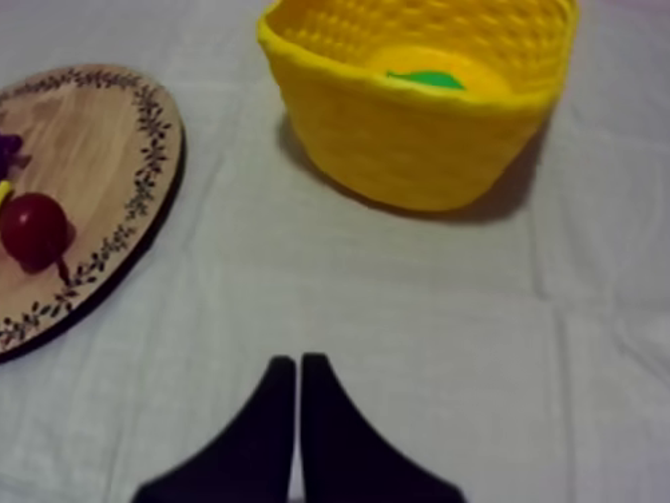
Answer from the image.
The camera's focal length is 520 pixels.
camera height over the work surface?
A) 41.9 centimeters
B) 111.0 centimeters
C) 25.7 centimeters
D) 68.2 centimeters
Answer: C)
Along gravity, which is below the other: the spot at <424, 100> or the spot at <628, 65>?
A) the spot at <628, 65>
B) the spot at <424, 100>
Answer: A)
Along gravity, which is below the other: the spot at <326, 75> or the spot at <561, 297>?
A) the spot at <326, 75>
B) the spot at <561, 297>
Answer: B)
